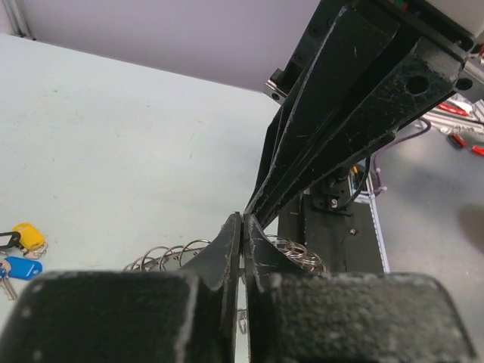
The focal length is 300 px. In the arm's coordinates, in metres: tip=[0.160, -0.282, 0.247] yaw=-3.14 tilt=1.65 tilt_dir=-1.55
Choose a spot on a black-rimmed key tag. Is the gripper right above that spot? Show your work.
Black-rimmed key tag: pixel (9, 238)
Spot straight below the gripper: (207, 351)
Error right in the image ≈ -0.249 m
Error up in the image ≈ 0.106 m
Image right, in the arm's axes = (cos(yaw), sin(yaw)) = (cos(-3.14), sin(-3.14)) = (-1.000, -0.002)
Image up, in the arm's axes = (-sin(yaw), cos(yaw)) = (0.002, -1.000)
Move = error right × image right + error up × image up = -0.249 × (-1.000, -0.002) + 0.106 × (0.002, -1.000) = (0.249, -0.106) m
Target = tip + move = (0.160, -0.282) + (0.249, -0.106) = (0.409, -0.388) m
Length of the move = √(0.249² + (-0.106)²) = 0.271 m
Lined up (within 0.02 m)? 0.271 ≥ 0.02, so no
